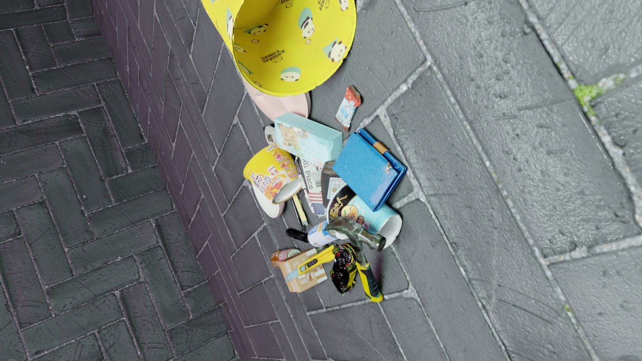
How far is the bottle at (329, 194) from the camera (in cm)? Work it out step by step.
Edge pixels: (333, 160), (333, 236)
True size parallel to the image plane: about 16.4 cm
Size in the image = 236 - 160 = 76 px
Focal length: about 460 px
Depth = focal length * true size / size in the image = 460 * 16.4 / 76 = 99.3 cm
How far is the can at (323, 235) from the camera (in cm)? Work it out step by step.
Edge pixels: (307, 236), (338, 239)
True size parallel to the image plane: about 7.6 cm
Size in the image = sqrt((338 - 307)^2 + (239 - 236)^2) = 31 px
Depth = focal length * true size / size in the image = 460 * 7.6 / 31 = 112.8 cm
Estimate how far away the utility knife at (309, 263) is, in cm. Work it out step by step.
Edge pixels: (286, 275), (338, 249)
True size parallel to the image plane: about 15.1 cm
Size in the image = sqrt((338 - 286)^2 + (275 - 249)^2) = 58 px
Depth = focal length * true size / size in the image = 460 * 15.1 / 58 = 119.8 cm
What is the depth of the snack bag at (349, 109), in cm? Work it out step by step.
Edge pixels: (357, 89), (342, 127)
True size parallel to the image plane: about 7.9 cm
Size in the image = sqrt((357 - 342)^2 + (127 - 89)^2) = 41 px
Depth = focal length * true size / size in the image = 460 * 7.9 / 41 = 88.6 cm
